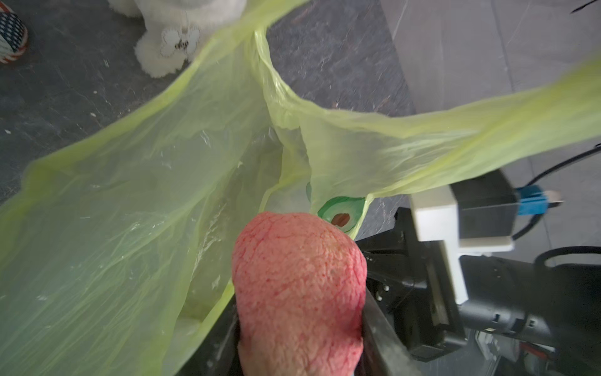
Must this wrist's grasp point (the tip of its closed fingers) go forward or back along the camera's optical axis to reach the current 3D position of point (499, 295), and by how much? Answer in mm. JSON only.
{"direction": "forward", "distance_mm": 56}

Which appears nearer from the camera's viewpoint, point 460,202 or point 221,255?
point 460,202

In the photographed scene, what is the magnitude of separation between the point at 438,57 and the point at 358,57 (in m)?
0.227

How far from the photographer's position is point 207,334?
6.6 centimetres

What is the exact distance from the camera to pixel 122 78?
0.273 metres

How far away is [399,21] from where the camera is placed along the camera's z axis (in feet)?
1.862

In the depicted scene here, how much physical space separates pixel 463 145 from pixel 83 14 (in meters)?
0.415

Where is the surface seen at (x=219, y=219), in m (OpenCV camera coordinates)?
(-0.122, 0.057, 0.318)

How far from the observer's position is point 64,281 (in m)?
0.232

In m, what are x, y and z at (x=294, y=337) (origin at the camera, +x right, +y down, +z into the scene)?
(-0.002, 0.046, 0.066)

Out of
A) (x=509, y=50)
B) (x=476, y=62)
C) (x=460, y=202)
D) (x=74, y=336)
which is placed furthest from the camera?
(x=476, y=62)

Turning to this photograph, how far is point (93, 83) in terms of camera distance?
0.259 m

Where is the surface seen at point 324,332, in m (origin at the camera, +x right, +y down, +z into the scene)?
(0.008, 0.046, 0.067)

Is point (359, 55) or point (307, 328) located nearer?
point (307, 328)

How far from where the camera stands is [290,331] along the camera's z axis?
0.218ft

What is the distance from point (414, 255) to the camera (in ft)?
0.529

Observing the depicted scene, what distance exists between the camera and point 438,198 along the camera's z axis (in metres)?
0.109

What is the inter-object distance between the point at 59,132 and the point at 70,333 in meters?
0.214

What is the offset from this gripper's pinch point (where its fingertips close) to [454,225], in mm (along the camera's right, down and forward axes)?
(82, -28, 16)

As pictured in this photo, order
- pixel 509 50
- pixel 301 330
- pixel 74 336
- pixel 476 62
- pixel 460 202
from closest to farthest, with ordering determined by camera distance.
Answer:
pixel 301 330 < pixel 460 202 < pixel 74 336 < pixel 509 50 < pixel 476 62

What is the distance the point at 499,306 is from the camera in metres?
0.150

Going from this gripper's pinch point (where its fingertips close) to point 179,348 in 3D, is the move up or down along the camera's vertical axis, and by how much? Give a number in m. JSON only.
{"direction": "down", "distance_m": 0.162}

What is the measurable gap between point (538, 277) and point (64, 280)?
441mm

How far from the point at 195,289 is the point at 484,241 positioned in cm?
33.1

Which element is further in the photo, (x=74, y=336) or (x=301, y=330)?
(x=74, y=336)

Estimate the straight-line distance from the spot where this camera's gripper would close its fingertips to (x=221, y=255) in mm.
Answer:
260

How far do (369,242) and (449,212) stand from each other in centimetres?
7.8
